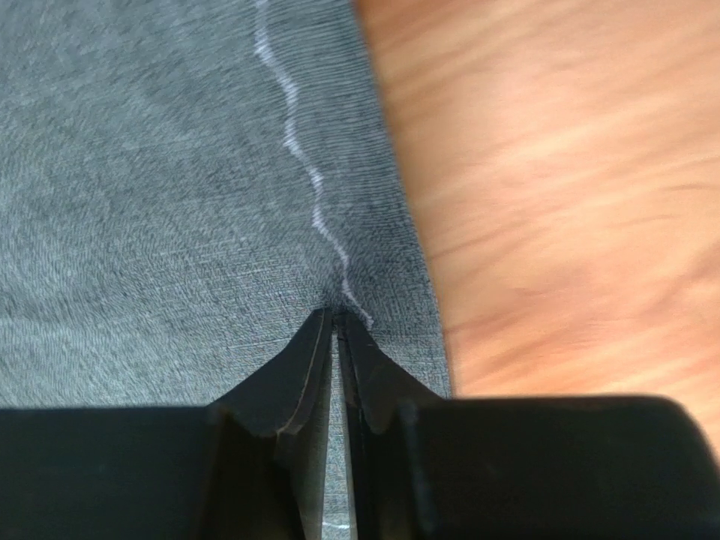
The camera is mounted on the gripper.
[request] The surface at [259, 197] vs the surface at [151, 366], which is nearer the lens?
a: the surface at [151, 366] b: the surface at [259, 197]
[reply] b
[request] The surface at [43, 257]: how much farther than the surface at [317, 464]?
a: 4 cm b: 6 cm c: 10 cm d: 16 cm
[reply] b
[request] Give me the depth of the surface at [413, 383].
a: 9 cm b: 5 cm
[reply] a
[request] What's farther from the viewpoint: the surface at [358, 106] or the surface at [469, 379]?
a: the surface at [469, 379] b: the surface at [358, 106]
[reply] a
